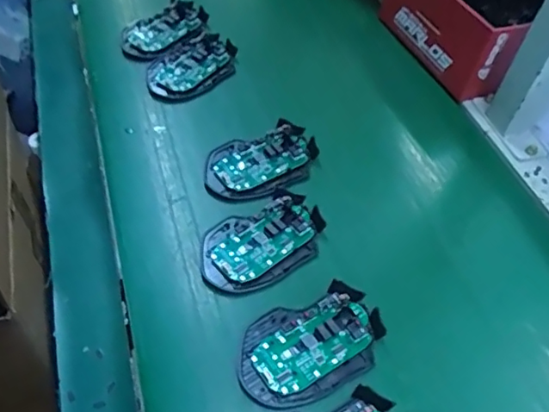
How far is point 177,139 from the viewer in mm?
533

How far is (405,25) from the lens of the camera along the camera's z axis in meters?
0.660

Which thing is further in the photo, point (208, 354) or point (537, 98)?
point (537, 98)

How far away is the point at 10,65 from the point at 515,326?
0.866m

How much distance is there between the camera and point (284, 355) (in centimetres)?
38.2

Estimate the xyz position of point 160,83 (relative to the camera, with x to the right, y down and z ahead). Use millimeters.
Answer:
(-124, -133, 573)

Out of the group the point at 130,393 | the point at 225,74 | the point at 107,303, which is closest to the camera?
the point at 130,393

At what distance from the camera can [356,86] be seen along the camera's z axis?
0.645m

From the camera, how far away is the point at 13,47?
88.1 cm

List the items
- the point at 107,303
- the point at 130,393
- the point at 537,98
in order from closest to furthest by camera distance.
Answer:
the point at 130,393
the point at 107,303
the point at 537,98

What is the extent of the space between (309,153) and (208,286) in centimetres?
17.8

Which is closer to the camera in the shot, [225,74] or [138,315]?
[138,315]

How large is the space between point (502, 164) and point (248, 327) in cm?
32.5

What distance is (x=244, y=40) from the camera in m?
0.640

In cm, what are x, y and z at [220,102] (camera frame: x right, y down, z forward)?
(-5.8, -11.2, 57.2)

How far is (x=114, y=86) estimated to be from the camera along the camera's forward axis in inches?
22.87

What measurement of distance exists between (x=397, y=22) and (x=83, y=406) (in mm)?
560

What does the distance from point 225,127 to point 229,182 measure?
84 mm

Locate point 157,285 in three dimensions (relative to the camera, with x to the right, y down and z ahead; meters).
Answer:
(-0.096, 0.065, 0.423)

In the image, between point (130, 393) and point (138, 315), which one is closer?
point (130, 393)

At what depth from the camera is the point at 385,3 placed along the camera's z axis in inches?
26.76

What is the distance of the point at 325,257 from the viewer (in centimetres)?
46.0

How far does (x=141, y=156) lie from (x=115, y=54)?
0.176m
